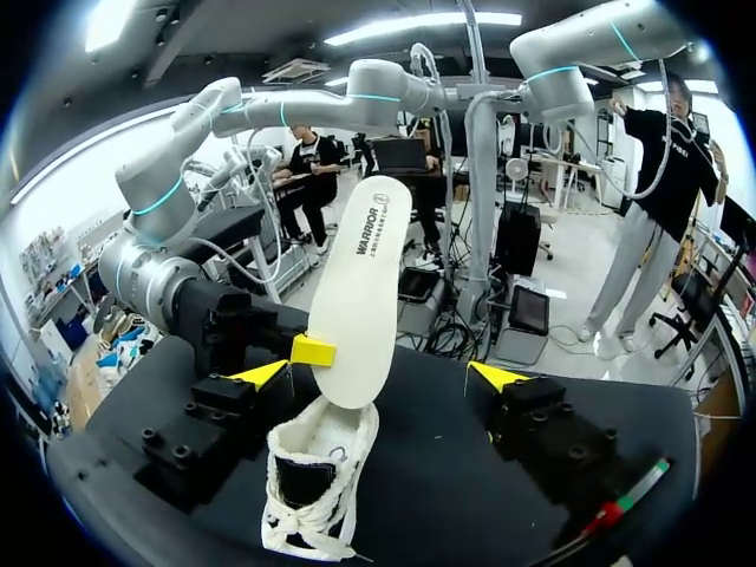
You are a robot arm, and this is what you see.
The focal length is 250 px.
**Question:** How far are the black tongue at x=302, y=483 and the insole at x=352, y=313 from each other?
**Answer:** 0.165 m

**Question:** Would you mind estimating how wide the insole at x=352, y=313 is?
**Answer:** 0.076 m

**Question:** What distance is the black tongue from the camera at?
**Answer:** 0.146 m

